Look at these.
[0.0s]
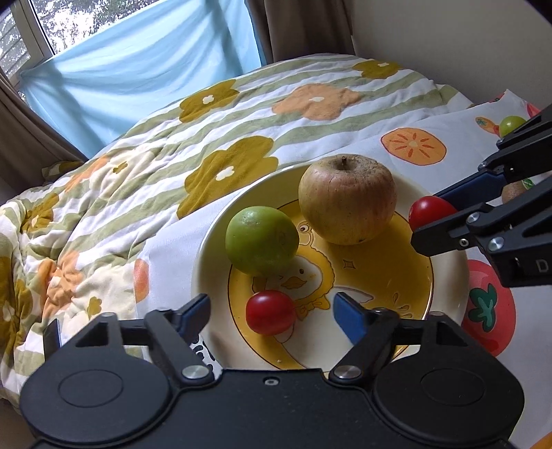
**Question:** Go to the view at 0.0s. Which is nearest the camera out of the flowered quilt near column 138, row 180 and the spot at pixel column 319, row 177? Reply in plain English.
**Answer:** The spot at pixel column 319, row 177 is the nearer one.

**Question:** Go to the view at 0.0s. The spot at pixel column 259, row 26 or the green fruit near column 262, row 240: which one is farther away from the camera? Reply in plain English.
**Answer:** The spot at pixel column 259, row 26 is further.

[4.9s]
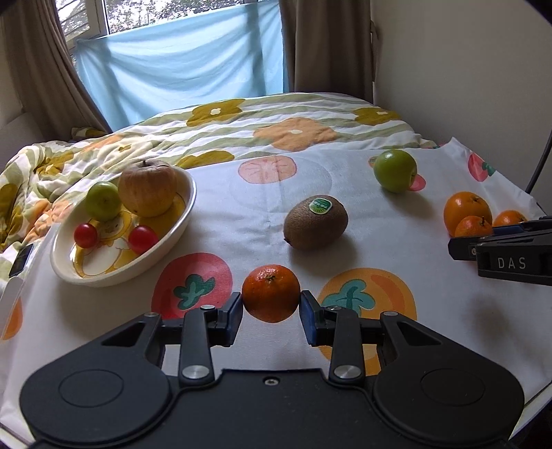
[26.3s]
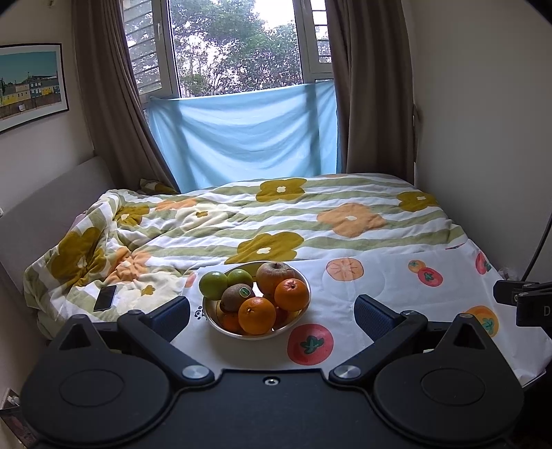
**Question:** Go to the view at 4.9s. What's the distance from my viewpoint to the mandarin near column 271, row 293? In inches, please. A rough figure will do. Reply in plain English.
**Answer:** Looks like 5 inches.

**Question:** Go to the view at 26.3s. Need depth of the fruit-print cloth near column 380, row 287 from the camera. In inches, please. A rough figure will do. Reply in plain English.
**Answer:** Maybe 19 inches.

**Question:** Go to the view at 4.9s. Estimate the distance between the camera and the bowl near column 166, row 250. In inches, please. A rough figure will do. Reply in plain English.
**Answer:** 9 inches, roughly.

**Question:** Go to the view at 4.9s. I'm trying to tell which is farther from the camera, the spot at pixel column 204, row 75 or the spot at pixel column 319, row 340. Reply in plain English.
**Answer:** That's the spot at pixel column 204, row 75.

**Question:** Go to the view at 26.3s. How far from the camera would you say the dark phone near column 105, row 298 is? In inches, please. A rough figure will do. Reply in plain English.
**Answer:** Roughly 31 inches.

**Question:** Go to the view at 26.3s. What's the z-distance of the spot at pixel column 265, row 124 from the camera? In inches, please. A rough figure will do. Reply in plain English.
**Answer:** Approximately 63 inches.

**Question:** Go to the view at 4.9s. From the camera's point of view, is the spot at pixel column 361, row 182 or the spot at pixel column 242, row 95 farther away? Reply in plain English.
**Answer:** The spot at pixel column 242, row 95 lies farther out.

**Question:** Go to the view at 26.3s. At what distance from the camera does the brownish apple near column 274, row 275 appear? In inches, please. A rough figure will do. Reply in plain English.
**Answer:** I'd estimate 18 inches.

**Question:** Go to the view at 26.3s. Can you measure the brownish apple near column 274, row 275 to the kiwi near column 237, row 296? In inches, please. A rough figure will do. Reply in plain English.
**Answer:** roughly 3 inches

